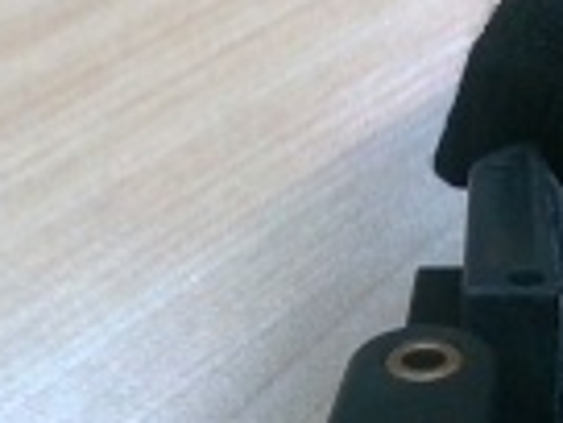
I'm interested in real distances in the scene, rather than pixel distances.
- Let me check the distance from pixel (536, 367) to pixel (55, 234). A rough figure will do.
- 10 centimeters
- So how far away from us is pixel (536, 367) in this picture? A rough figure will do.
- 8 centimeters
- delta depth pixel (188, 337) vs pixel (527, 213)? A rough figure will do.
- 6 centimeters
